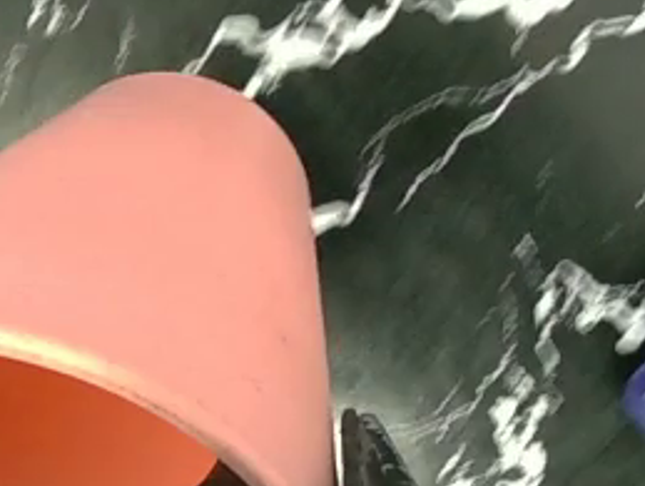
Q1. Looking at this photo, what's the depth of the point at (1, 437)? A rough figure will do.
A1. The depth of the point at (1, 437) is 158 mm.

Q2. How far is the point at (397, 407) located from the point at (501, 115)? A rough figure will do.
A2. distance from the point at (397, 407) to the point at (501, 115) is roughly 88 mm

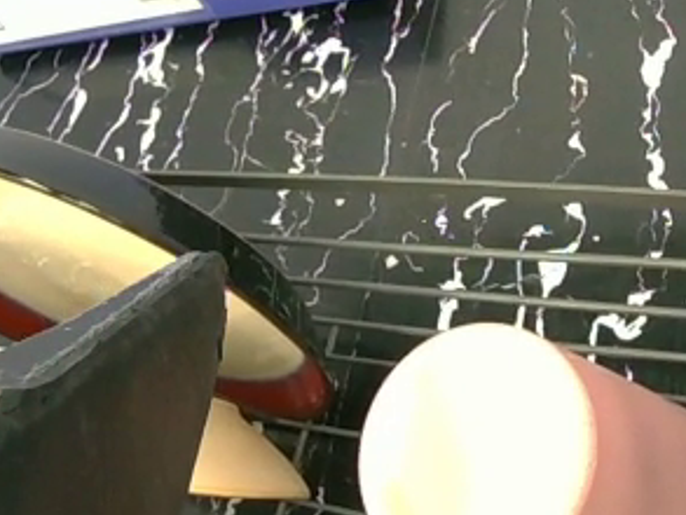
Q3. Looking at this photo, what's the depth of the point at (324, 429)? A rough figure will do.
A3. The depth of the point at (324, 429) is 411 mm.

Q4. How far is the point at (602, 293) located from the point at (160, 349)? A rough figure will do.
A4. distance from the point at (602, 293) to the point at (160, 349) is roughly 279 mm

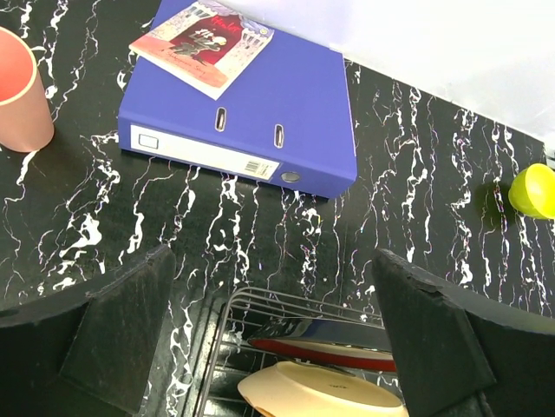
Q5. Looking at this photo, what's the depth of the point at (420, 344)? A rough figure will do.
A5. The depth of the point at (420, 344) is 102 mm.

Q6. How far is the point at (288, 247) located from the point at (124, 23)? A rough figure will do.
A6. distance from the point at (288, 247) to the point at (124, 23) is roughly 407 mm

